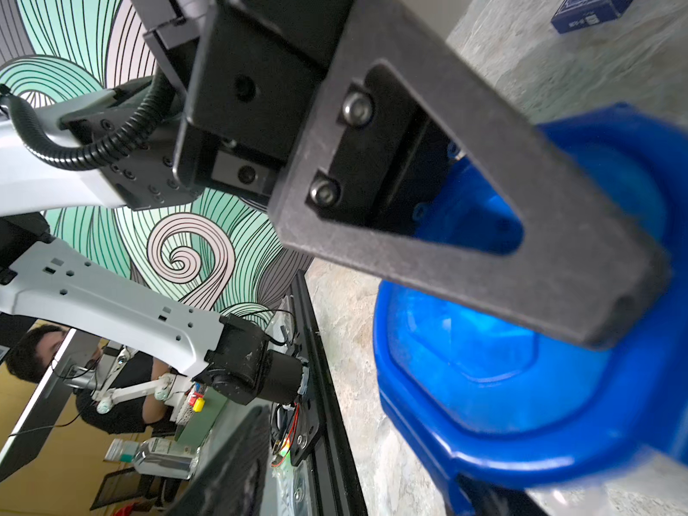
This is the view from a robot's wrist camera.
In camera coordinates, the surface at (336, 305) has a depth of 46.2 cm.
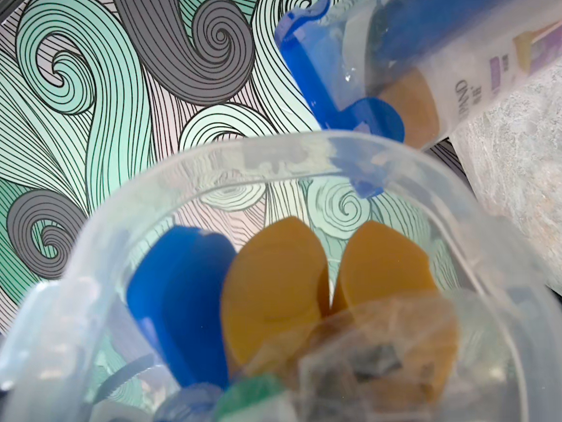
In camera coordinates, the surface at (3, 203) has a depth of 65.0 cm.
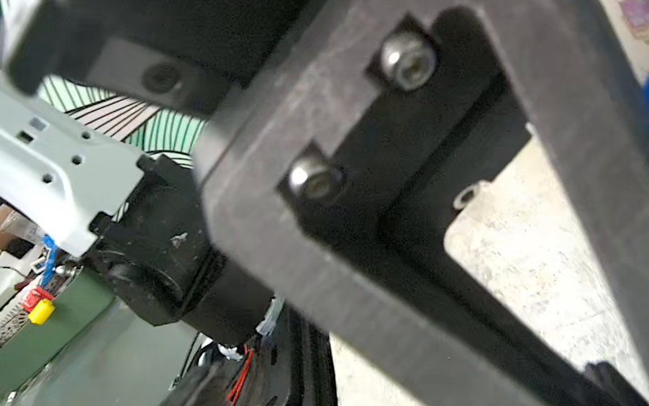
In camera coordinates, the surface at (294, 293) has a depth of 6.7 cm.
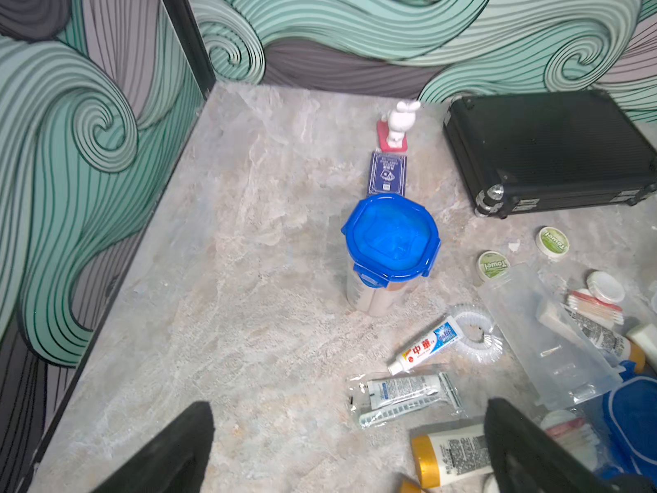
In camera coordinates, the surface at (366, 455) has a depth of 29.5 cm.
